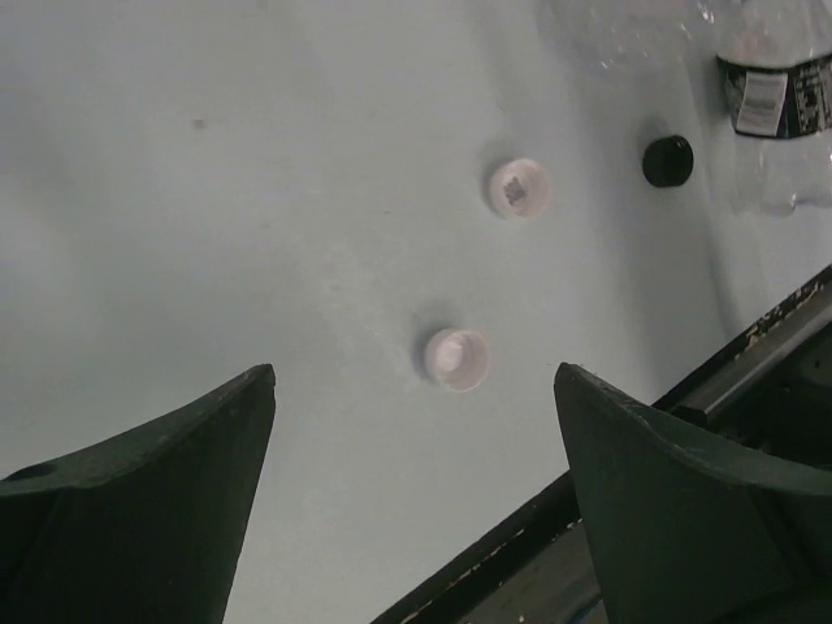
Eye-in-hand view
**Question:** In the camera image, is it false that the small white cap located at (458, 360) isn't on the black cap located at (668, 156)'s left?
**Answer:** yes

**Question:** Sliding the black cap located at (668, 156) straight sideways in the image until it meets the small white cap located at (458, 360), which direction would it travel: right or left?
**Answer:** left

**Question:** Which side of the image, left or right, is nearer to the bottle located at (775, 42)?
**Answer:** right

